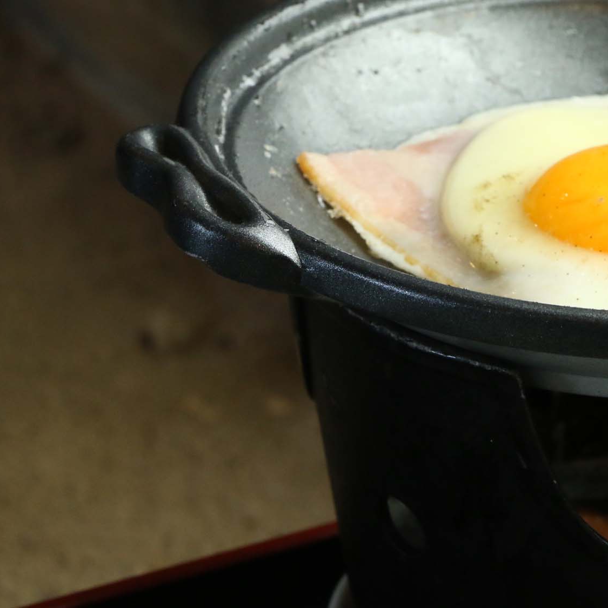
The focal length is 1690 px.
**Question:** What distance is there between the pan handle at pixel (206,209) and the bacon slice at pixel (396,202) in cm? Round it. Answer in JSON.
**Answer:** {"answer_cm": 7}

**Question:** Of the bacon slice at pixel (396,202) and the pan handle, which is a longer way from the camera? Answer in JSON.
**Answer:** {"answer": "bacon slice"}

